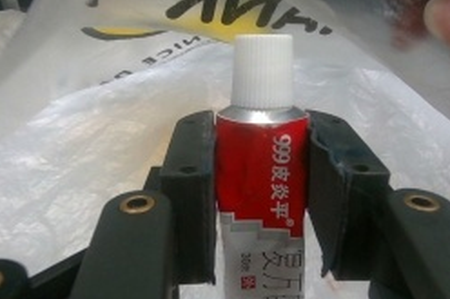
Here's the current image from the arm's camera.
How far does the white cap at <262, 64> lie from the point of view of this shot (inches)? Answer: 3.9
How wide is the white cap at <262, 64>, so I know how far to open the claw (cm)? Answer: 1.5
